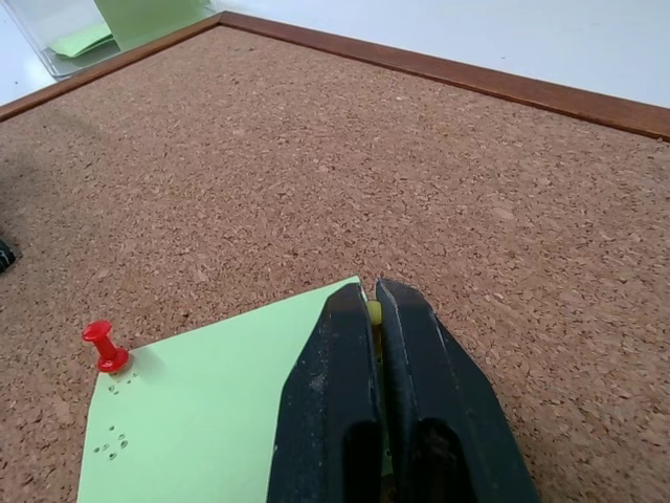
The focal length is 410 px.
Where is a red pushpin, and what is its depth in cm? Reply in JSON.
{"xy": [101, 344], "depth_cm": 10.1}
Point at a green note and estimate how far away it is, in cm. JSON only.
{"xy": [241, 408], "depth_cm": 9.5}
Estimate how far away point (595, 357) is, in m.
0.09
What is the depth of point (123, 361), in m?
0.11
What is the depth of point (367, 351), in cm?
7.1
